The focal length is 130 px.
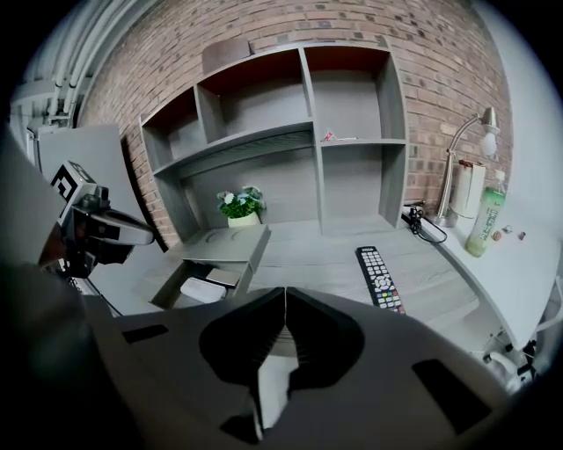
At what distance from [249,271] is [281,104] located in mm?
526

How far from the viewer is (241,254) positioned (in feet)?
1.080

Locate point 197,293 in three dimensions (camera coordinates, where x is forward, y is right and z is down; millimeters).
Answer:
(257, -203, 163)

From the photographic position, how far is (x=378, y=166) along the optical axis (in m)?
0.411

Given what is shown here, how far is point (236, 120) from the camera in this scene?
395mm

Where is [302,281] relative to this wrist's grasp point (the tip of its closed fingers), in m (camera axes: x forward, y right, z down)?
(0.176, 0.047, 0.076)

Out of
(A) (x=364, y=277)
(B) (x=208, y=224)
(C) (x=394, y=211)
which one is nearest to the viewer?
(A) (x=364, y=277)

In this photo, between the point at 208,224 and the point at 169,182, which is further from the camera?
the point at 208,224

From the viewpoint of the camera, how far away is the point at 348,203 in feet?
1.620

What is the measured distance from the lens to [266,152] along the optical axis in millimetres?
427

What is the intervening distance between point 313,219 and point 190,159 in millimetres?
534

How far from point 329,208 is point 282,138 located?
0.314 m

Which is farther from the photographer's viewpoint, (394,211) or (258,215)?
(258,215)

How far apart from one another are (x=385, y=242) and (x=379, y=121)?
16.30 inches

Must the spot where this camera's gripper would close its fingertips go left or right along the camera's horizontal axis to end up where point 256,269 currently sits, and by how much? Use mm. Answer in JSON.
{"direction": "left", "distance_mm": 68}

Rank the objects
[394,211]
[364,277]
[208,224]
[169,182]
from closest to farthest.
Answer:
1. [364,277]
2. [394,211]
3. [169,182]
4. [208,224]

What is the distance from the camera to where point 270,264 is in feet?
1.150

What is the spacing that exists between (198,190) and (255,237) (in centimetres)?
40.1

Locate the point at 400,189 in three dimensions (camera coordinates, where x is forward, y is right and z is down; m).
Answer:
(0.325, 0.357, -0.107)

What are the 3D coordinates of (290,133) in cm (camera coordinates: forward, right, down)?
(38.4, 2.1, -29.8)

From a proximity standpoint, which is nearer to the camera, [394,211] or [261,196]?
[394,211]

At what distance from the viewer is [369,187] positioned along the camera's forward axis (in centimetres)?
45.3

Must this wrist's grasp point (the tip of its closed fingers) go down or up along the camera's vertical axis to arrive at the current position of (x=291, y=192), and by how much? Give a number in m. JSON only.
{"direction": "up", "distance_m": 0.178}

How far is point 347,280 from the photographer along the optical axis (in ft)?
0.855

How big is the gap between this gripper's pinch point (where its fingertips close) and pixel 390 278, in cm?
25.2

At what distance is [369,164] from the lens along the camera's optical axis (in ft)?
1.361

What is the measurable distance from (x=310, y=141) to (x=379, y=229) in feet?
1.233
